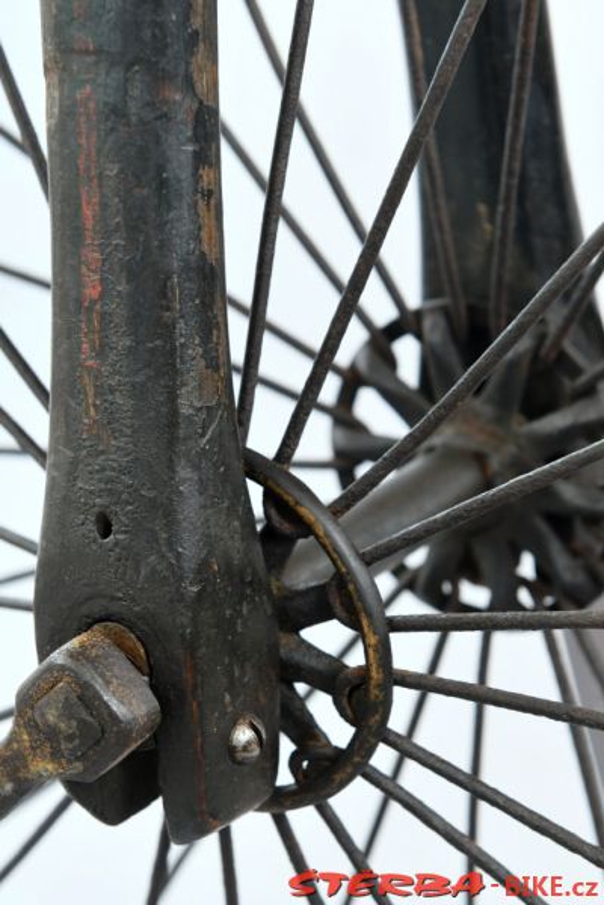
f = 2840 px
- How far off is the rusted bolt at pixel column 67, row 721 from whoever took this picture? Tell me briefly.
- Depth: 20.8 inches.
- How far does the camera sit from the point at column 198, row 421? Tell me briefly.
- 21.0 inches.
- Work out how far the point at column 83, row 457 is from the camera's viewpoint. Tell me briefly.
- About 21.1 inches.
- How far does the point at column 154, row 125 lie from the point of view of this shot? Tell me briefly.
- 20.5 inches, roughly.
- Report the depth value at the point at column 92, row 94. Tell me briefly.
- 20.5 inches, roughly.
- Find the distance between the point at column 92, row 94 and the rusted bolt at pixel column 67, row 721. Tell me briefly.
- They're about 4.6 inches apart.
- In three-dimensional space, how far apart are the point at column 154, row 125 and the point at column 198, row 421? Tell me briefly.
- approx 2.2 inches
